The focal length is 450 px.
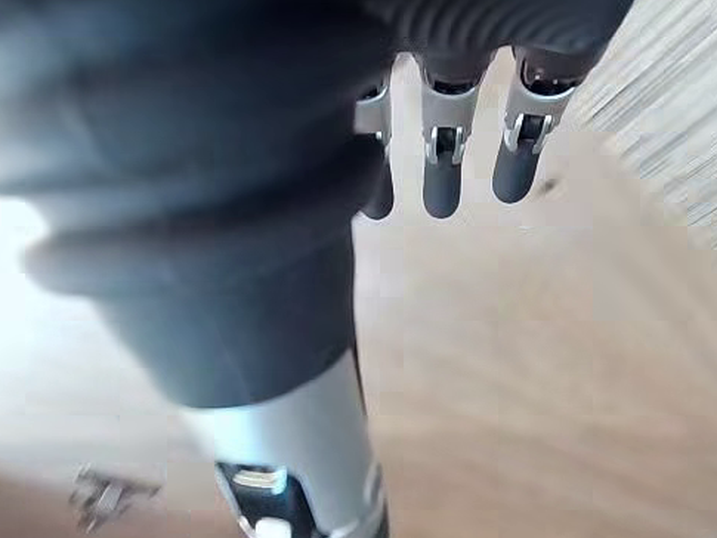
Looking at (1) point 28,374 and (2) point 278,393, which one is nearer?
(2) point 278,393

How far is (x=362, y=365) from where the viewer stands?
0.30 metres

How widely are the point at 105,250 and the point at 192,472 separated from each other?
0.39 meters

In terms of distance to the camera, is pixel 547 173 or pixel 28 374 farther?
pixel 28 374

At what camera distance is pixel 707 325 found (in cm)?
27.9

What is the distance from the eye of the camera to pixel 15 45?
0.04 meters

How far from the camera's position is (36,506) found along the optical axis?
1.314 feet

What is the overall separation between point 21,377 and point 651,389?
1.437ft

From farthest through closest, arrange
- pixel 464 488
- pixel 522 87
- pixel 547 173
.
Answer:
pixel 464 488 → pixel 547 173 → pixel 522 87

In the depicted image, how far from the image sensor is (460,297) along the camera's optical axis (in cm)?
26.4

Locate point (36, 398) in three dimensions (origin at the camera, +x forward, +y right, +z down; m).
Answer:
(0.312, -0.218, 0.089)

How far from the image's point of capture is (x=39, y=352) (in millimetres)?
287

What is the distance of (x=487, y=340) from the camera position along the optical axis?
284mm

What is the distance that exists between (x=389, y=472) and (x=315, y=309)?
1.202ft

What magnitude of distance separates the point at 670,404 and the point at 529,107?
306 mm

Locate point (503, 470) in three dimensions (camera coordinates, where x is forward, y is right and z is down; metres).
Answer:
(0.377, 0.129, 0.180)

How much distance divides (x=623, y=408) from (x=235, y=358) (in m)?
0.36

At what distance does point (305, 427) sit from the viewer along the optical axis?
2.38 inches

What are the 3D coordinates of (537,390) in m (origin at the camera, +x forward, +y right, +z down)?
(0.314, 0.131, 0.090)

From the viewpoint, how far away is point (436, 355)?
292mm

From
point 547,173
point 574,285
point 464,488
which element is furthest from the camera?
point 464,488

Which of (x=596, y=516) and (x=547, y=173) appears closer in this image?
(x=547, y=173)

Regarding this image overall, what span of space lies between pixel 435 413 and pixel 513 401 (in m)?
0.06
